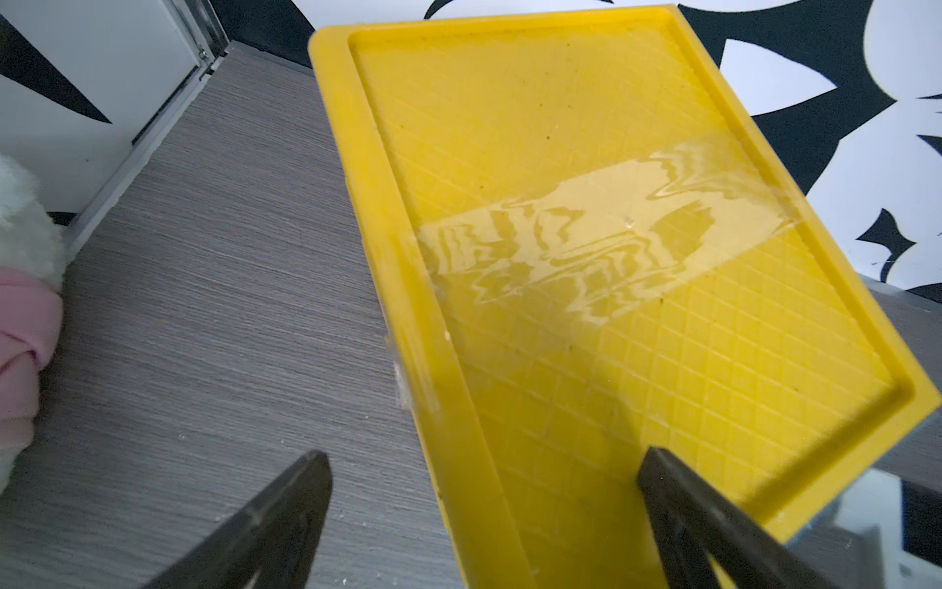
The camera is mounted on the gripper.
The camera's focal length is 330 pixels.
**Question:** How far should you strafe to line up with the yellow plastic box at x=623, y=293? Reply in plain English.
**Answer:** Should be 50 millimetres right.

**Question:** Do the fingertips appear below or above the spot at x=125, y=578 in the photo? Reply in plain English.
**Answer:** In the photo, the fingertips are above the spot at x=125, y=578.

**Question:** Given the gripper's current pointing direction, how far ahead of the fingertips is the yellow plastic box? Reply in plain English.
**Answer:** Close to 38 millimetres.

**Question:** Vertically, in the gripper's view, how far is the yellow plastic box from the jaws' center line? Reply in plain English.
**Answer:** 34 millimetres up in the wrist view.

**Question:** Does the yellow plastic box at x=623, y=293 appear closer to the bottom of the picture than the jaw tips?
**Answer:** No.

